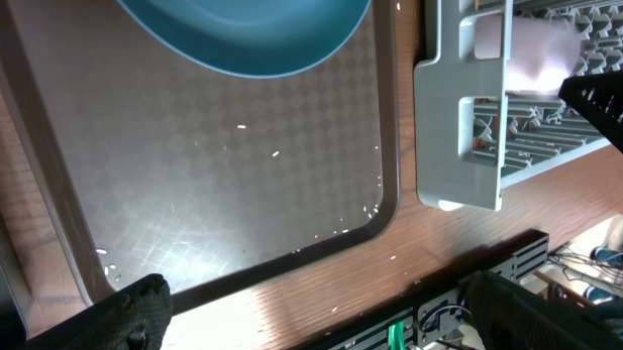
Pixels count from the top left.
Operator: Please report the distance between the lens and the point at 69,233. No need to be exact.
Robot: roughly 23 cm
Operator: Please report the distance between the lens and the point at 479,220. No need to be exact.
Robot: roughly 47 cm
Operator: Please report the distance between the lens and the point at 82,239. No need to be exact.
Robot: roughly 24 cm
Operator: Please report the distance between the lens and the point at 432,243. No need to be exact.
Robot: roughly 43 cm
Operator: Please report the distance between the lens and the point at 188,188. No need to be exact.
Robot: roughly 27 cm
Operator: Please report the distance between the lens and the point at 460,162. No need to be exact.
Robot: roughly 33 cm
